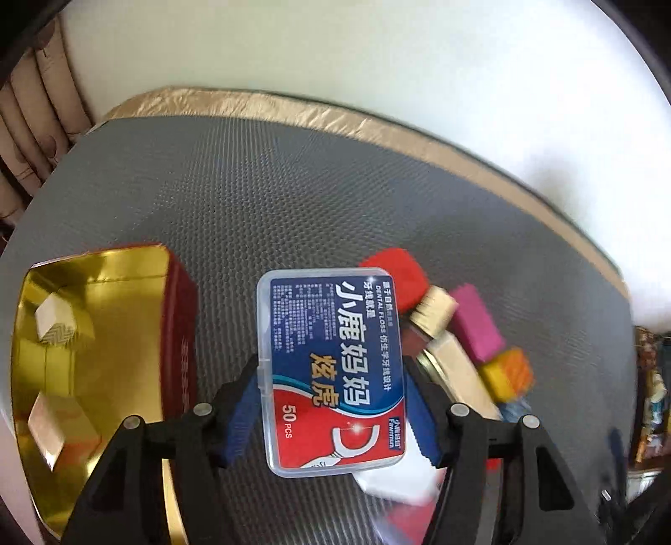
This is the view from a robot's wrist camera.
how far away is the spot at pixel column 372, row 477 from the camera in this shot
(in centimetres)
11.7
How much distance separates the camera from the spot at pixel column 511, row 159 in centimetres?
28.1
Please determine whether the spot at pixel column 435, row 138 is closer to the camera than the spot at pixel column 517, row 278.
No.
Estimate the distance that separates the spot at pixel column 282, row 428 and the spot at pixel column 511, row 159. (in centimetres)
42.9
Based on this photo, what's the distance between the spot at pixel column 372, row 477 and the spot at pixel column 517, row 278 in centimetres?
23.2
